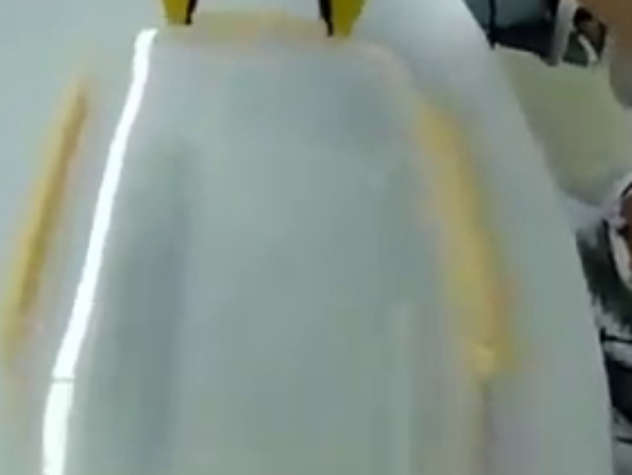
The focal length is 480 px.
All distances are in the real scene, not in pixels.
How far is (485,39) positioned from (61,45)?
35.3 cm

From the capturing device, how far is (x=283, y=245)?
0.227m

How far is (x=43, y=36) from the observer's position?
0.293 metres

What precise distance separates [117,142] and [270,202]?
0.304ft

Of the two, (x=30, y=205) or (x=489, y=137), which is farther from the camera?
(x=489, y=137)

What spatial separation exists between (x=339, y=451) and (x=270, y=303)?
7.2 cm

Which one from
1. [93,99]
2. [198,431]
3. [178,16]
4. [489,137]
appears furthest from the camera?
[489,137]

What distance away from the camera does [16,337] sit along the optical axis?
175 millimetres

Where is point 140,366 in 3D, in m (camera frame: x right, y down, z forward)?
(-0.073, 0.053, 0.181)

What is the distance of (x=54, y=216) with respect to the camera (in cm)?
21.2

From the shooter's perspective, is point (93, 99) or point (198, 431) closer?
point (198, 431)

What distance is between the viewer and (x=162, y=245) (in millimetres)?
214

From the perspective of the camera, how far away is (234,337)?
197 mm

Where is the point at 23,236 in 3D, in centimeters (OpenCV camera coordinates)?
(-14.3, -0.6, 20.3)

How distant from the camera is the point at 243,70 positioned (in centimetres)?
29.4

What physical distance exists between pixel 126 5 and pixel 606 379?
419 millimetres

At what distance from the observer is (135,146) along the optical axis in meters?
0.244

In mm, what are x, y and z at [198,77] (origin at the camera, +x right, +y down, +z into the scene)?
(-70, -104, 283)

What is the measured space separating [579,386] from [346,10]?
0.221m

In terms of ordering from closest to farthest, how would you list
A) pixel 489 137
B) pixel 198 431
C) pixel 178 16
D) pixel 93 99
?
pixel 198 431 < pixel 178 16 < pixel 93 99 < pixel 489 137

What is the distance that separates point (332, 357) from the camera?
0.660ft

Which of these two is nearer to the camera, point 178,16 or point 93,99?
point 178,16

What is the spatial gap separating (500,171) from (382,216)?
0.104 m
